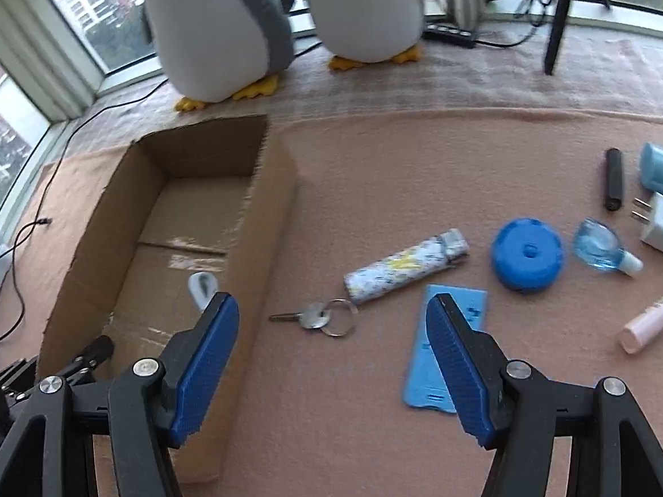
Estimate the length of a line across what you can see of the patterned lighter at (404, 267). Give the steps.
Actual size ≈ 8.5 cm
Edge pixels: (347, 292), (466, 241)
Apparent size = √((466 - 347)² + (292 - 241)²) = 129 px
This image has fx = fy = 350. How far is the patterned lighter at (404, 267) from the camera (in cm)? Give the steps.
Distance = focal length · actual size / apparent size = 350 · 8.5 / 129 = 23.1 cm
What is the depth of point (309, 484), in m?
0.166
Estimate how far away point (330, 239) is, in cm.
26.1
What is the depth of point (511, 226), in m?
0.212
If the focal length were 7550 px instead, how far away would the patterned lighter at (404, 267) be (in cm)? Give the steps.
Distance = focal length · actual size / apparent size = 7550 · 8.5 / 129 = 497.5 cm
